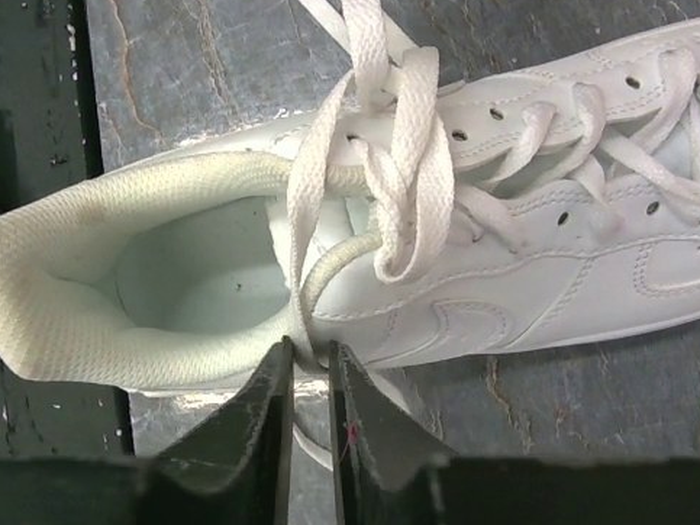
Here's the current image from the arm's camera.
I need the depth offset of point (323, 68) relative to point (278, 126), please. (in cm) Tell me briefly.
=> By about 10.0 cm.
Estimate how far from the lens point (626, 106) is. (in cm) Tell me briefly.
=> About 14.7 cm from the camera.
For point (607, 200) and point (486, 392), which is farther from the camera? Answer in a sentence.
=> My answer is point (486, 392).
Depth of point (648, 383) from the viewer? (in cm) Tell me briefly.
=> Roughly 21.9 cm from the viewpoint.
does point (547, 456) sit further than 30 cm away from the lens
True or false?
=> False.
